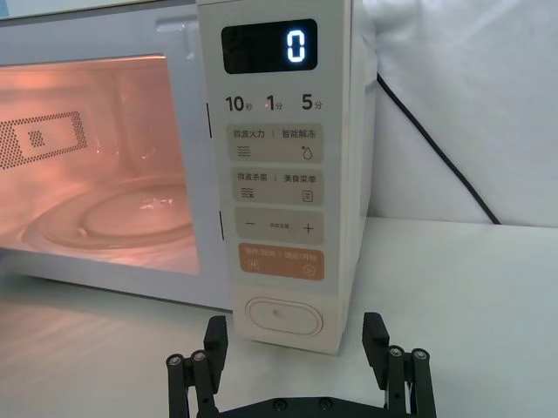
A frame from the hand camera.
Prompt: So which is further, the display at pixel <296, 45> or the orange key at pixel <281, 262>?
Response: the orange key

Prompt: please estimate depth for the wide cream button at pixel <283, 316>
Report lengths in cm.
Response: 25 cm

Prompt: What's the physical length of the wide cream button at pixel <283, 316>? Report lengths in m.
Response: 0.06 m

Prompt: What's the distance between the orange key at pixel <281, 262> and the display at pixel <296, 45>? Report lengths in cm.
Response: 13 cm

